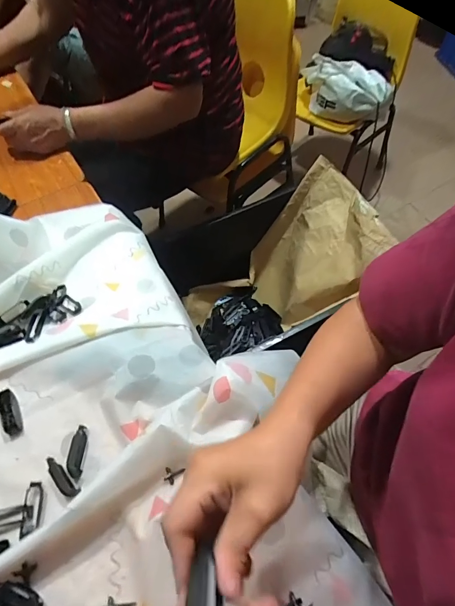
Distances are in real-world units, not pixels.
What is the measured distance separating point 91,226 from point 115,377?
272mm

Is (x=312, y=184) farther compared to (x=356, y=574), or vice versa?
(x=312, y=184)

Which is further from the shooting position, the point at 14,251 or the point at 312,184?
the point at 312,184

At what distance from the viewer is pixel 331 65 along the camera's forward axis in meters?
1.078

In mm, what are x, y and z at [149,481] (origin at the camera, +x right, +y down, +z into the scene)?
(-83, 191, 395)

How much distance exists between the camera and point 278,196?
40.56 inches

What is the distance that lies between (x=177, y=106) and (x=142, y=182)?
25.7cm

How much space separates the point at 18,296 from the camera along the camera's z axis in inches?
20.34

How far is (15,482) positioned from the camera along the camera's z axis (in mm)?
413

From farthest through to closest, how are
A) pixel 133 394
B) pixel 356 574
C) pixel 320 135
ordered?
pixel 320 135
pixel 133 394
pixel 356 574

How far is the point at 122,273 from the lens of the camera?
559 millimetres

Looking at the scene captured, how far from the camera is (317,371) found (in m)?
0.334

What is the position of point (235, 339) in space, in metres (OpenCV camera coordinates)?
(0.023, 0.109, 1.096)

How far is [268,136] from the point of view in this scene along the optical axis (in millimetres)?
1001

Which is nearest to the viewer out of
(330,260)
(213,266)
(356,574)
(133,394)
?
(356,574)

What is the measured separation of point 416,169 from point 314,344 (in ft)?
4.355

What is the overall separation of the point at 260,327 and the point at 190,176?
470 mm

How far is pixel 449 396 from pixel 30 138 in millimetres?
772

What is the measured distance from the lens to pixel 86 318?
50.1 cm

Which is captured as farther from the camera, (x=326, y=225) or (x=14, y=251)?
(x=326, y=225)

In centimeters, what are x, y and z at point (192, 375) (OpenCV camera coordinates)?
(-4.4, 9.1, 46.0)

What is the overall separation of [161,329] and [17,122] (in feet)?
1.594

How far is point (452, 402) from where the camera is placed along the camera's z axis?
26.3 cm
